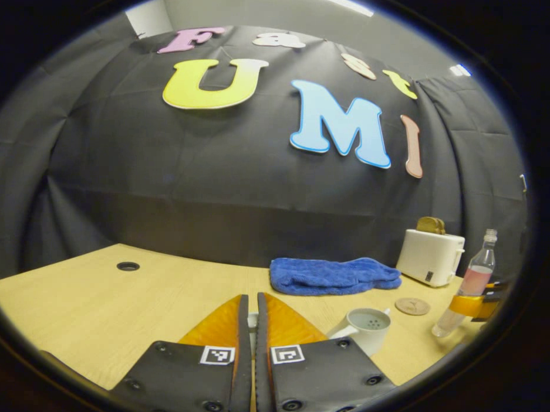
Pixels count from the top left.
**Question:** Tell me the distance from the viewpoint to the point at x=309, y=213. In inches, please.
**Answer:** ~20.9 in

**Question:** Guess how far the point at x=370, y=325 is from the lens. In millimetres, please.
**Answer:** ~169 mm

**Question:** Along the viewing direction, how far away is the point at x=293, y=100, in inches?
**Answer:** ~20.8 in

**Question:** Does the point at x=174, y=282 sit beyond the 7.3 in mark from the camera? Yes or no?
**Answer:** yes

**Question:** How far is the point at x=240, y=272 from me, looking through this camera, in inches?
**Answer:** ~17.7 in

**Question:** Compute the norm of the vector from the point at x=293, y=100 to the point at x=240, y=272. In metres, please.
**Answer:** ~0.615 m

